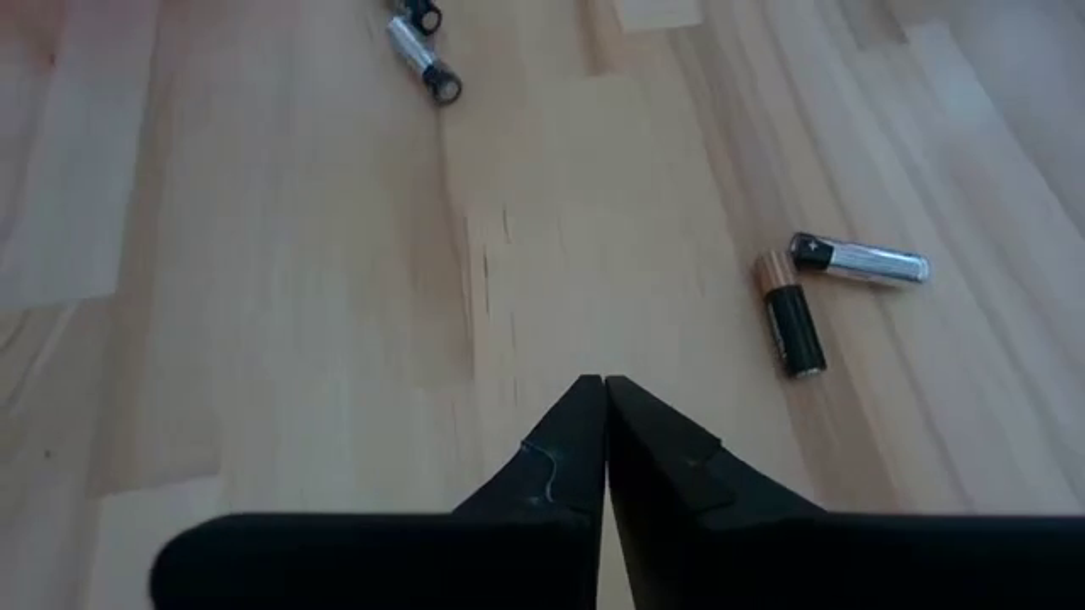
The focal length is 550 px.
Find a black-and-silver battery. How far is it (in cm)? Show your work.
Location: (856, 261)
Opposite edges: (791, 249), (928, 275)
Size in pixels = sqrt((928 - 791)^2 + (275 - 249)^2) = 139 px
Real size: about 5.2 cm
Distance = focal length * real size / size in pixels = 550 * 5.2 / 139 = 20.6 cm
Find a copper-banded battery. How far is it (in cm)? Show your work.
Location: (773, 268)
Opposite edges: (769, 252), (807, 375)
Size in pixels = sqrt((807 - 769)^2 + (375 - 252)^2) = 129 px
Real size: about 4.8 cm
Distance = focal length * real size / size in pixels = 550 * 4.8 / 129 = 20.5 cm
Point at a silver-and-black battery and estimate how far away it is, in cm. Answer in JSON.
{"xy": [434, 73], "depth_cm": 25.0}
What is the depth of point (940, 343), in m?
0.205
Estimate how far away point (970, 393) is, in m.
0.197
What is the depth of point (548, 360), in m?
0.203
